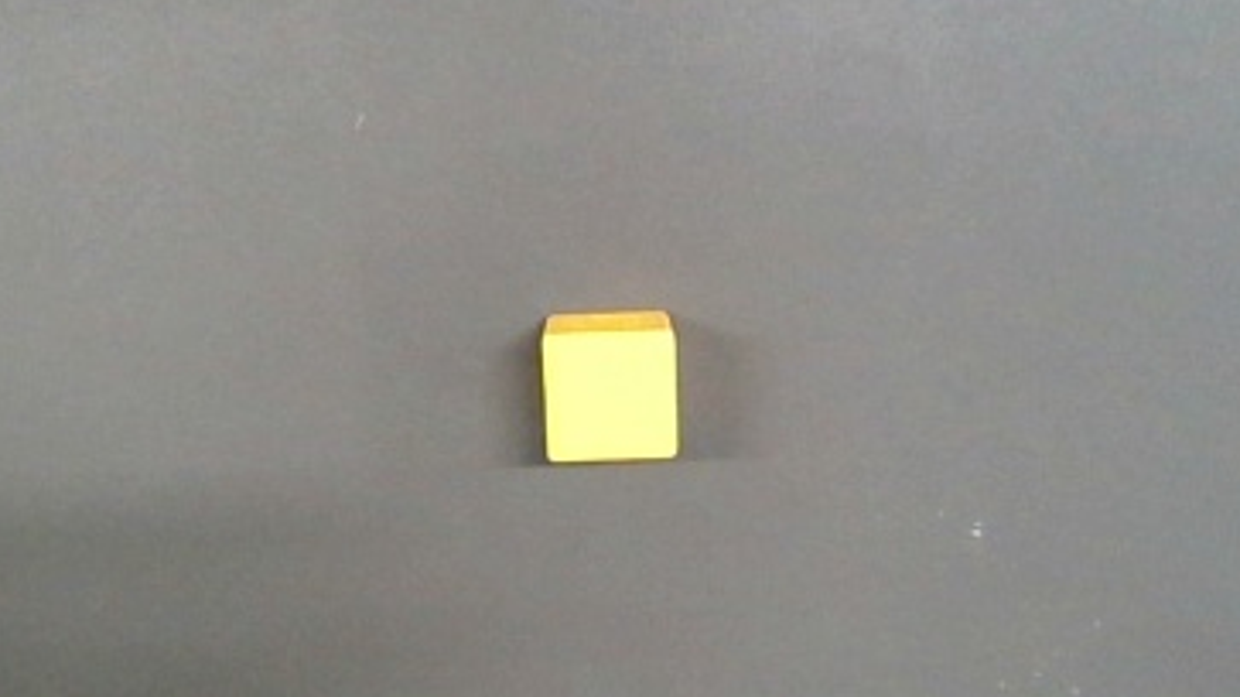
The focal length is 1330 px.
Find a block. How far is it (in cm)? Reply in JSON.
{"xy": [609, 384], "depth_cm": 50.0}
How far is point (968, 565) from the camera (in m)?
0.565
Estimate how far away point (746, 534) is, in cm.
56.7
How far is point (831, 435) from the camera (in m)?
0.555
